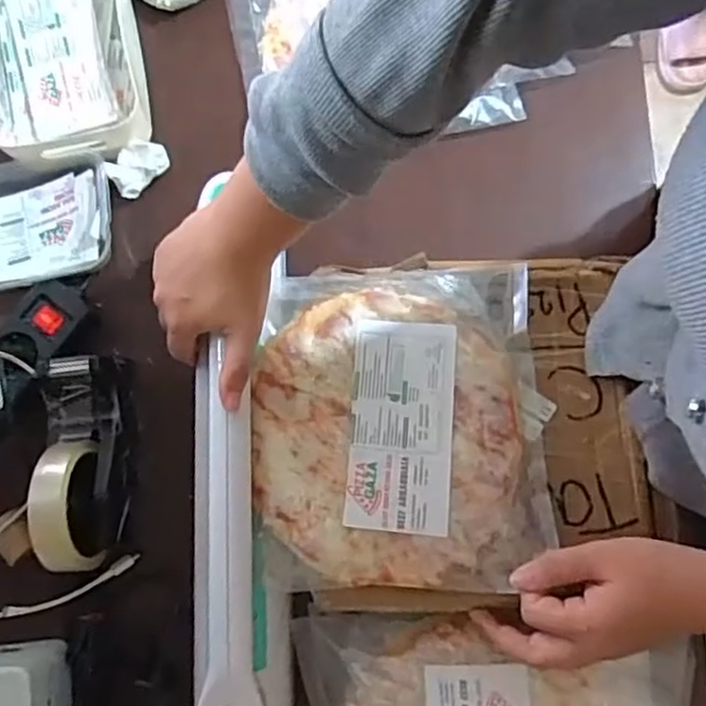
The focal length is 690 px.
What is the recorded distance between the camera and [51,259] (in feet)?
1.901

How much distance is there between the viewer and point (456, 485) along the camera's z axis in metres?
0.485

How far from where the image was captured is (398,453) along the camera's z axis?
49.3cm

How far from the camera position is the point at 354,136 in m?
0.345

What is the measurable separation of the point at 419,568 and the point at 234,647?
135mm

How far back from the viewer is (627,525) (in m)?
0.494

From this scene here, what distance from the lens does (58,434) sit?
1.751ft

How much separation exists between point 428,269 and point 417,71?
24.8cm

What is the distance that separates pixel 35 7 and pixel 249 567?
0.552 m

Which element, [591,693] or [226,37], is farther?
[226,37]

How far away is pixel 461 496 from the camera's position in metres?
0.483

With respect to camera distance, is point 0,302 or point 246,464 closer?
point 246,464

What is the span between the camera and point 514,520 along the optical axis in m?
0.488

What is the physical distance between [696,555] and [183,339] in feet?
1.188

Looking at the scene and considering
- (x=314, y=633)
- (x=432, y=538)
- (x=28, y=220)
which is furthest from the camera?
(x=28, y=220)

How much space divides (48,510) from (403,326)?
0.956 feet

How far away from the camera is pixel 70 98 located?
0.609 m

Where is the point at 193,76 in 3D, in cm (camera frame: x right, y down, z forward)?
(-16.6, -28.7, 69.2)

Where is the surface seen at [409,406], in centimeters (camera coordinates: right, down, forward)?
(4.0, 3.8, 50.0)

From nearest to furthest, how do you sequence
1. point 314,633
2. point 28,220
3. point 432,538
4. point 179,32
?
point 432,538 < point 314,633 < point 28,220 < point 179,32

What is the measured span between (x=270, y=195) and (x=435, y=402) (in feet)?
0.635

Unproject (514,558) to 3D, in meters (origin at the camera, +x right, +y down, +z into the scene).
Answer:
(0.107, 0.137, 0.480)

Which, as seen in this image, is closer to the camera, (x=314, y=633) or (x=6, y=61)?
(x=314, y=633)
